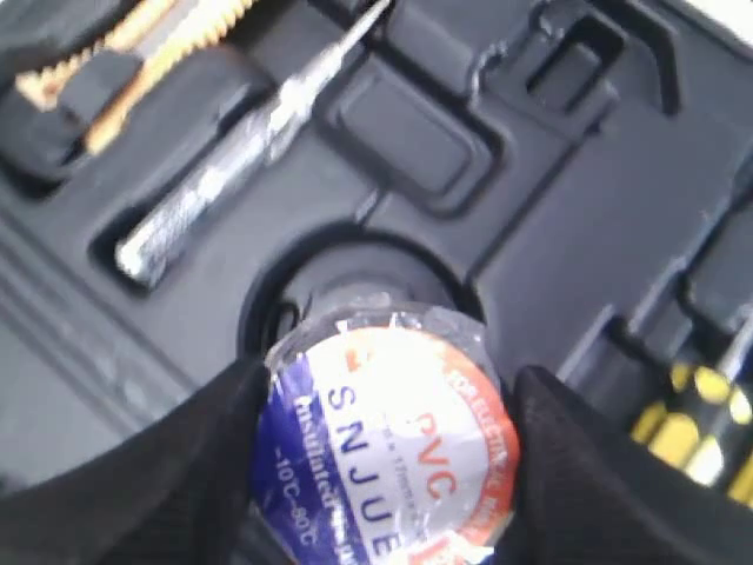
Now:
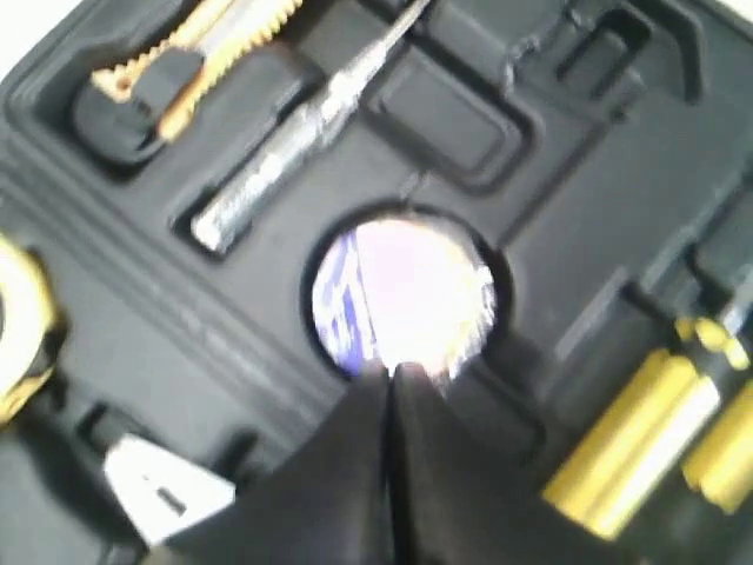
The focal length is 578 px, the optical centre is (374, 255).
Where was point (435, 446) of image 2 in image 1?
on the gripper
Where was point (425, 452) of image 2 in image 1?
on the gripper
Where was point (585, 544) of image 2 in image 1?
on the gripper
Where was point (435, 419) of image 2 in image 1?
on the gripper
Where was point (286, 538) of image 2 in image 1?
on the gripper
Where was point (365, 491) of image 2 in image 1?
on the gripper
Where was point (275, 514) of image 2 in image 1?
on the gripper
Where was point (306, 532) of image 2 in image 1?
on the gripper
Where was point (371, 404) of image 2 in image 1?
on the gripper
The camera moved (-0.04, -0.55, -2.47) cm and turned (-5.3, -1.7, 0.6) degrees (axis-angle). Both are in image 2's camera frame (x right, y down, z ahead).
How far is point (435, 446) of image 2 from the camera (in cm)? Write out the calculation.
Same point in image 1: it moves with the camera, so can't triangulate
Estimated depth ~ 8.2 cm
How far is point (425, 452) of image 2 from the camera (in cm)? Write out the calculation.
Same point in image 1: it moves with the camera, so can't triangulate
Estimated depth ~ 8.0 cm
